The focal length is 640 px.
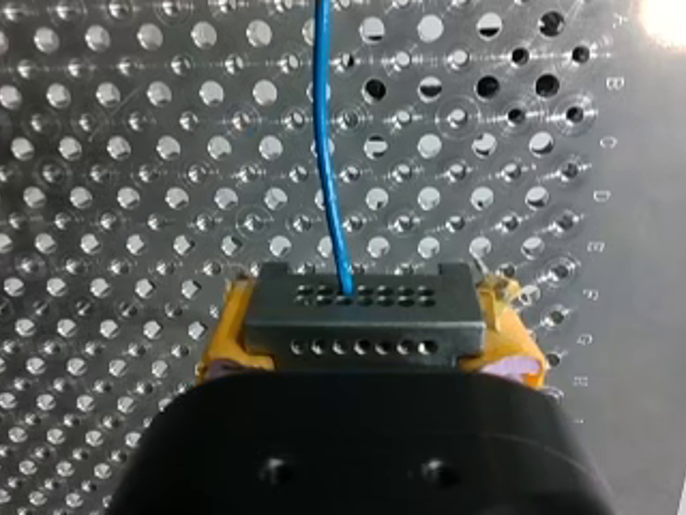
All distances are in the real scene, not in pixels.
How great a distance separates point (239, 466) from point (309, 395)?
14mm

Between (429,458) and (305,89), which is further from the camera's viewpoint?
(305,89)

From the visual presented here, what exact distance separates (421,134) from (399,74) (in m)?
0.023

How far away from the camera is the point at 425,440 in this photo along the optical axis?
0.079 m

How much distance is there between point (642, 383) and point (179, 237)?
0.202 meters

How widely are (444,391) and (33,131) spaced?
22.9 centimetres

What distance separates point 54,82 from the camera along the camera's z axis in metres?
0.249

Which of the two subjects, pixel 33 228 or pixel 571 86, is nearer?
pixel 571 86

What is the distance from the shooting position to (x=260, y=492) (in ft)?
0.237

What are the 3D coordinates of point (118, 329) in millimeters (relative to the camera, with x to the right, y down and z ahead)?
(-100, 32, 289)

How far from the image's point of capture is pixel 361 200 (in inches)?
9.85

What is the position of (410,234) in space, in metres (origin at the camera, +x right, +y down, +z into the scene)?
(0.027, -0.009, 0.253)

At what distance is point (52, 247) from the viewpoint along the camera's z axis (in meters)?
0.278

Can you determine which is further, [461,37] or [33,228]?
[33,228]

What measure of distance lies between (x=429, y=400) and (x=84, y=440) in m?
0.279

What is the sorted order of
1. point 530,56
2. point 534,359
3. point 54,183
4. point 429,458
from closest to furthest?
point 429,458 → point 534,359 → point 530,56 → point 54,183

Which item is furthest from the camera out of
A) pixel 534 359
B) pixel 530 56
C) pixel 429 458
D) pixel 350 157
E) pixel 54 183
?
pixel 54 183

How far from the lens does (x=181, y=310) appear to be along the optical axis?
282 mm

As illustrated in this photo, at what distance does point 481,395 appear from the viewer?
8.6 cm

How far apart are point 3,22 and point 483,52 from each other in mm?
176

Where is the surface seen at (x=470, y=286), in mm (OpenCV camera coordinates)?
(25, 6, 124)

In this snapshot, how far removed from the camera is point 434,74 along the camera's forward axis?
0.748ft

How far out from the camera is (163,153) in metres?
0.254
